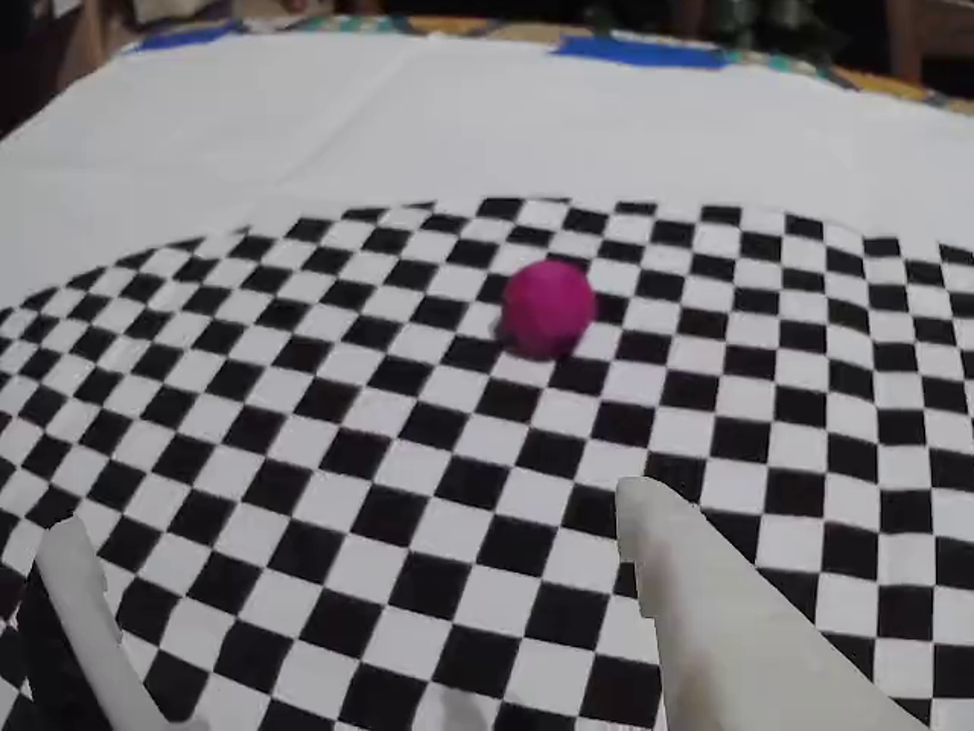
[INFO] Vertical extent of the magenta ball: 1 inch.
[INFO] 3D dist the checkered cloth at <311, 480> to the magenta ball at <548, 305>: 4 inches.
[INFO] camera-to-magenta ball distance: 11 inches.
